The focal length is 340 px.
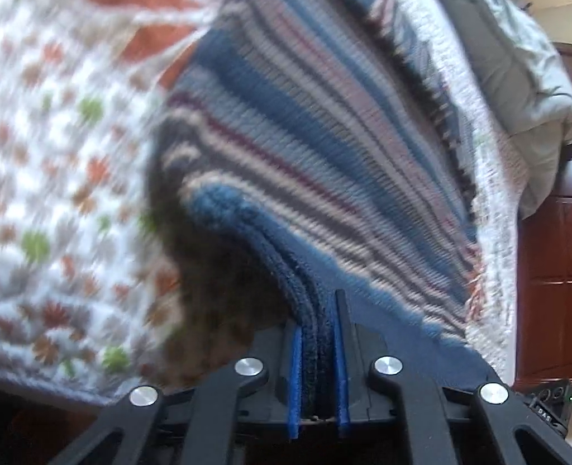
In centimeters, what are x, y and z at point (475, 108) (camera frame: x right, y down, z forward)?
(48.0, -31.3, 73.6)

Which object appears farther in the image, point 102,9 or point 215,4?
point 215,4

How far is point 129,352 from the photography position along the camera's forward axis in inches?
5.62

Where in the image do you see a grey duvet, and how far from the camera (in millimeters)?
(501,54), 774 millimeters

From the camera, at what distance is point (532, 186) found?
1017 millimetres

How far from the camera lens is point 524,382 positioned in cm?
92.4

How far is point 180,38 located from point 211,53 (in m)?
0.02

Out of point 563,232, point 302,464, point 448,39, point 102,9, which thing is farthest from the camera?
point 563,232

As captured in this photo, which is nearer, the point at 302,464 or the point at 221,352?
the point at 221,352

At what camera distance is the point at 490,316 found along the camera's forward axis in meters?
0.66

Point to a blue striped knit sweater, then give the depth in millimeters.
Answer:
[317, 166], 242 millimeters

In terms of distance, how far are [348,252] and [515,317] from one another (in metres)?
0.99

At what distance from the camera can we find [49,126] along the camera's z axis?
0.12m

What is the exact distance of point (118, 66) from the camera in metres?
0.14

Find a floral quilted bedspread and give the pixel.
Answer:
(9, 110)

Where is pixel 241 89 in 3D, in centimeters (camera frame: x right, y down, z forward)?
(-2.8, -8.5, 19.1)

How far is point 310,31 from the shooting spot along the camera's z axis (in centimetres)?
24.3

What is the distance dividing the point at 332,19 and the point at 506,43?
2.810 feet

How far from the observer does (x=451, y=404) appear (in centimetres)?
6.9
